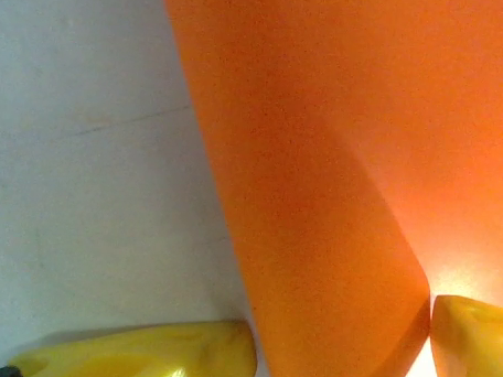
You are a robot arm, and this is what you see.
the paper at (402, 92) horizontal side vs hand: right
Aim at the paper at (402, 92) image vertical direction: up
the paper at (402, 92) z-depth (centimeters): 7
